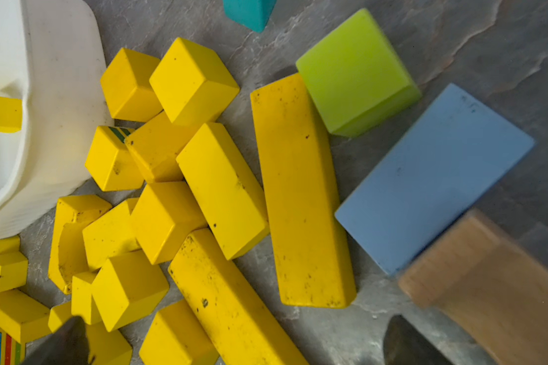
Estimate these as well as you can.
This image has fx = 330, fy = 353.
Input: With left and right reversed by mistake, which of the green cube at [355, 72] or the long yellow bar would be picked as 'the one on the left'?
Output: the green cube
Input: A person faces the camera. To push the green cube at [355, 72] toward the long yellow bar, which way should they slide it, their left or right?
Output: right
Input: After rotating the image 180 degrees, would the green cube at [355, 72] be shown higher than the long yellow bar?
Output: no
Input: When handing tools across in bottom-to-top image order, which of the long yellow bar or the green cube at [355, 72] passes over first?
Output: the long yellow bar
